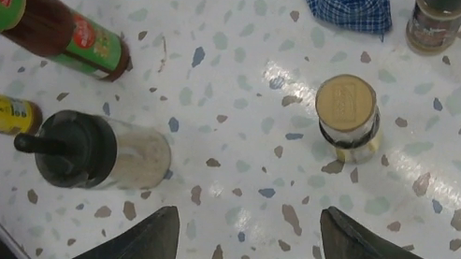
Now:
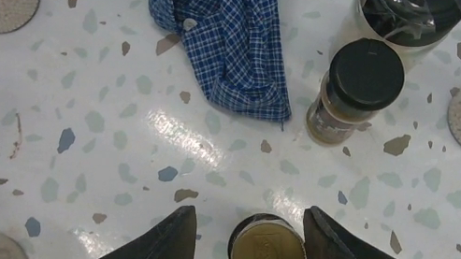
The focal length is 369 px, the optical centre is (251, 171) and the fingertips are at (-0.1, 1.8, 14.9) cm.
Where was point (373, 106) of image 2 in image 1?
out of view
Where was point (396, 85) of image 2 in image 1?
out of view
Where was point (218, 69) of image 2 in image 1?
out of view
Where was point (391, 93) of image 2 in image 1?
out of view
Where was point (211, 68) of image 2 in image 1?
out of view
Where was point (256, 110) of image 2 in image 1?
[357, 22]
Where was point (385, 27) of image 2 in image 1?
out of view
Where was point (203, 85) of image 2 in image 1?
[310, 3]
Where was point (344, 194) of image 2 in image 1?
[440, 100]
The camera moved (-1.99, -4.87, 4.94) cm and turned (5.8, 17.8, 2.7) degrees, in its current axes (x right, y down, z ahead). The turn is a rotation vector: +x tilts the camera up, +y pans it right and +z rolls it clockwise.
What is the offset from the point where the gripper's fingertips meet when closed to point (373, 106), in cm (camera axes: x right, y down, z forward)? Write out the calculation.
Same point in image 1: out of view, so can't triangulate
Depth ≈ 19.8 cm
Right of the camera = (x − centre x) × depth ÷ focal length = (373 − 251) × 19.8 ÷ 369 = 6.5 cm
Down from the camera = (y − centre y) × depth ÷ focal length = (106 − 171) × 19.8 ÷ 369 = -3.5 cm
From the fingertips = (right, down, depth) − fingertips = (6.5, -3.5, 19.8) − (-0.1, 1.8, 14.9) = (6.6, -5.3, 4.9) cm
Would closing now pinch that exact spot? no
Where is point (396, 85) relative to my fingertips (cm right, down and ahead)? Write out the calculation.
Same point in image 1: out of view, so can't triangulate
Depth ≈ 19.8 cm
Right of the camera = (x − centre x) × depth ÷ focal length = (396 − 251) × 19.8 ÷ 369 = 7.8 cm
Down from the camera = (y − centre y) × depth ÷ focal length = (85 − 171) × 19.8 ÷ 369 = -4.6 cm
From the fingertips = (right, down, depth) − fingertips = (7.8, -4.6, 19.8) − (-0.1, 1.8, 14.9) = (7.9, -6.4, 4.9) cm
Would closing now pinch that exact spot? no
